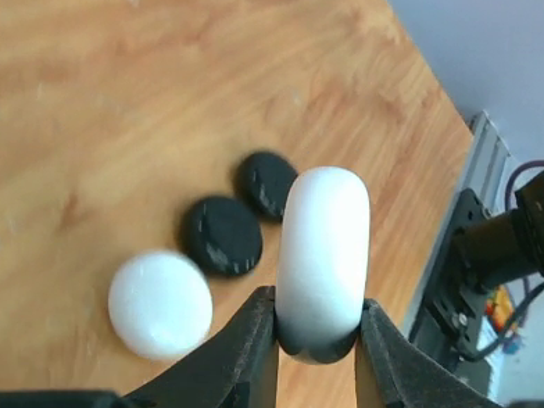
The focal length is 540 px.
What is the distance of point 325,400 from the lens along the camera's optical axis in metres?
0.311

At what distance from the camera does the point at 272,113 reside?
15.37 inches

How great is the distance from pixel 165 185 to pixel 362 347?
0.207 metres

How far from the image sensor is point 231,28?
396 millimetres

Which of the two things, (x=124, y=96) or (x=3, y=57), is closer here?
(x=3, y=57)

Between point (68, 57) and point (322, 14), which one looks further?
point (322, 14)

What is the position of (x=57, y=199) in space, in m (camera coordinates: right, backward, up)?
(-0.095, -0.250, 0.002)

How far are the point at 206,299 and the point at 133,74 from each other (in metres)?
0.137

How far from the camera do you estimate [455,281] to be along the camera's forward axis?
0.466m

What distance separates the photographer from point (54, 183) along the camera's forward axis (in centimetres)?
25.2

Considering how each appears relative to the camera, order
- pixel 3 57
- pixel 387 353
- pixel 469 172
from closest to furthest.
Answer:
pixel 387 353
pixel 3 57
pixel 469 172

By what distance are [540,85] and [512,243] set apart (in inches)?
13.53

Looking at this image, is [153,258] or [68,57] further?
[68,57]

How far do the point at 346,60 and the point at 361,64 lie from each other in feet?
0.085

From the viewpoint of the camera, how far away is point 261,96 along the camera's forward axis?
389 mm

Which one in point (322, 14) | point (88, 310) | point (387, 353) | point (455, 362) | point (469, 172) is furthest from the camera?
point (469, 172)

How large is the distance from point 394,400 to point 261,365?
3.6 centimetres

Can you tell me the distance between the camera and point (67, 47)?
0.947ft

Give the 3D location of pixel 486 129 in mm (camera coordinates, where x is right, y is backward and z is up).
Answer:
(293, -723, 101)

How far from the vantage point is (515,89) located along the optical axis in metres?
0.711

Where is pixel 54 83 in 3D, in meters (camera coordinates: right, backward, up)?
(-0.104, -0.274, 0.058)

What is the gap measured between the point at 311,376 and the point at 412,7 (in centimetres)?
56.8

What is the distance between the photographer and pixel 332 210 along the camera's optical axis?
12.0 centimetres
